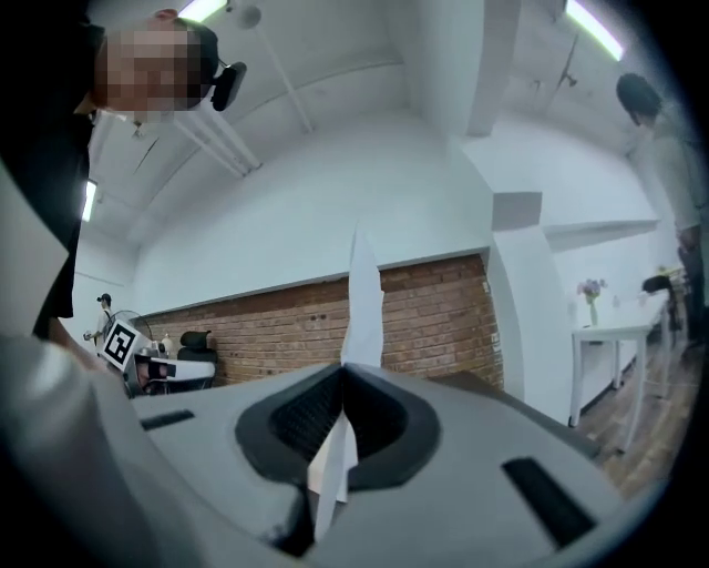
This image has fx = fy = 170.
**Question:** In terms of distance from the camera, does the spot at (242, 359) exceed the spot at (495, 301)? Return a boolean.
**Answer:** true

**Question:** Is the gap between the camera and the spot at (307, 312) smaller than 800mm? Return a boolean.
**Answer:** false

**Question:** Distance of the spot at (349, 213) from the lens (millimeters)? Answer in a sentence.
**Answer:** The spot at (349, 213) appears at a camera distance of 1021mm.

